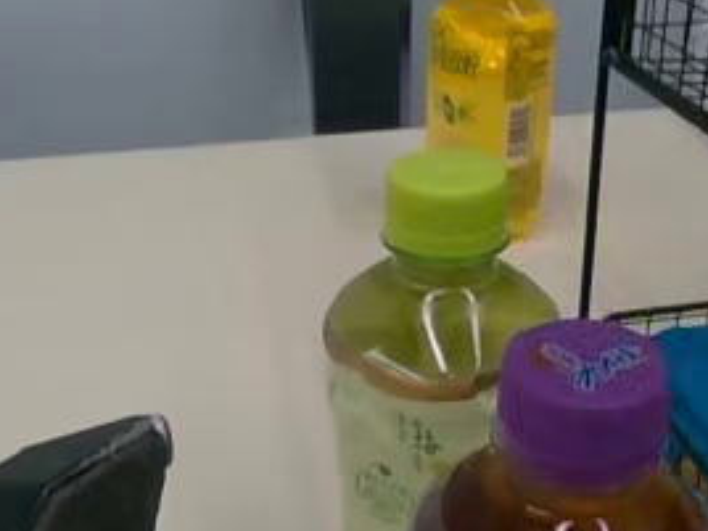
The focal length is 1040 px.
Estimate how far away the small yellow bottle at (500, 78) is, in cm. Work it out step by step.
Physical size: about 6.3 cm
Endpoints: (428, 75), (552, 81)
Size in the image = sqrt((552 - 428)^2 + (81 - 75)^2) = 124 px
Distance = focal length * physical size / size in the image = 1040 * 6.3 / 124 = 52.8 cm
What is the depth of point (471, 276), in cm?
25.1
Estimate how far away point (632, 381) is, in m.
0.179
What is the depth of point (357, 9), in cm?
78.9
